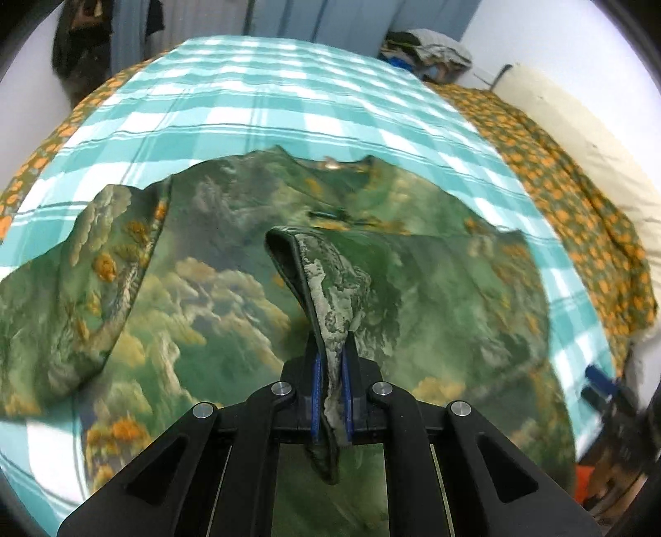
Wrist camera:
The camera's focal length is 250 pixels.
The green landscape-print garment at column 214, row 297 and the spot at column 281, row 83: distance?
Answer: Around 58.6 cm
Is the green landscape-print garment at column 214, row 297 more than 9.7 cm from where the picture was taken? Answer yes or no.
Answer: Yes
Estimate the camera's range to the spot at column 422, row 261.
Answer: Around 22.3 cm
